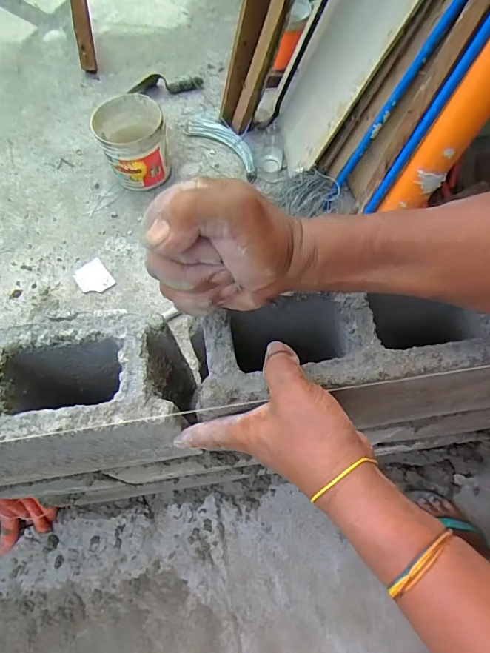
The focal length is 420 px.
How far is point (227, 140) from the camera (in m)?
1.34
